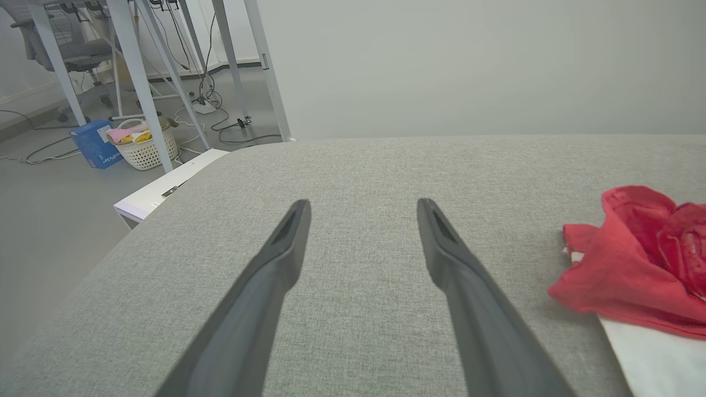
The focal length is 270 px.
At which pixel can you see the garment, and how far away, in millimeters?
(635, 265), 138 millimeters

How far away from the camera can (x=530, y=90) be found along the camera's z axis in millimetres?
544

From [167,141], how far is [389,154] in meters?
1.288

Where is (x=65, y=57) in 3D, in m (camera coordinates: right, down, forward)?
(-2.011, -0.932, 1.755)

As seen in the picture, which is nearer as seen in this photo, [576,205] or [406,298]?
[406,298]

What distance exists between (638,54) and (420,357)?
0.674m

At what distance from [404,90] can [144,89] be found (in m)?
0.878

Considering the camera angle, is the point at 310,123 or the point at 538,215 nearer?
the point at 538,215

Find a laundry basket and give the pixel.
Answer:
[140,146]

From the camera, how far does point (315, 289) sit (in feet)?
0.695

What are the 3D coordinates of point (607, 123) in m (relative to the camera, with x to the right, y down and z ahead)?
(0.536, -0.141, 0.546)

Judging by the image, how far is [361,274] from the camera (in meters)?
0.216

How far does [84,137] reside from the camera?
125.4cm

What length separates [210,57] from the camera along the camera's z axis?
2526 millimetres

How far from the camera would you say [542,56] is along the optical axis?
0.505m

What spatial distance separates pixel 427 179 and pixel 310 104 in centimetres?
46.0

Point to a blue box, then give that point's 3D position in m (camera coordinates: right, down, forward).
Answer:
(96, 143), at (-1.287, -0.232, 1.294)

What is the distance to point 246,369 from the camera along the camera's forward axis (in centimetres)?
5.6

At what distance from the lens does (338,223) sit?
26.4cm

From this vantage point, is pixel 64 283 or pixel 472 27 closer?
pixel 472 27
